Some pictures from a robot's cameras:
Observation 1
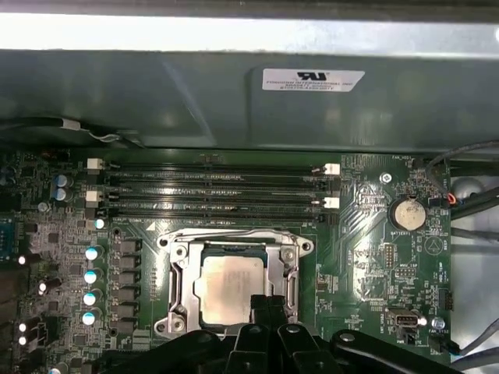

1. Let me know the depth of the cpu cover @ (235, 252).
19.9 cm.
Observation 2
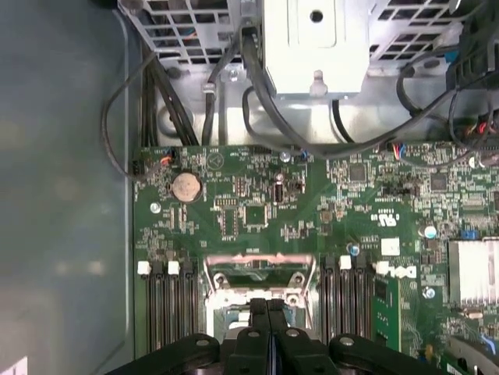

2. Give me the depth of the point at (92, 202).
17.3 cm.
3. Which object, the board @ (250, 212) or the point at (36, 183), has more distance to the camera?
The board @ (250, 212).
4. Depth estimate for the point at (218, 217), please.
22.3 cm.
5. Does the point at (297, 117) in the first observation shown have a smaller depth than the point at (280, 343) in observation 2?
Nope.
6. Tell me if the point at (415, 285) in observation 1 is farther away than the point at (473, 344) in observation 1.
Yep.
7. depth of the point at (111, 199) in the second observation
19.6 cm.
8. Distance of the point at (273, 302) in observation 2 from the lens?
15.2 cm.
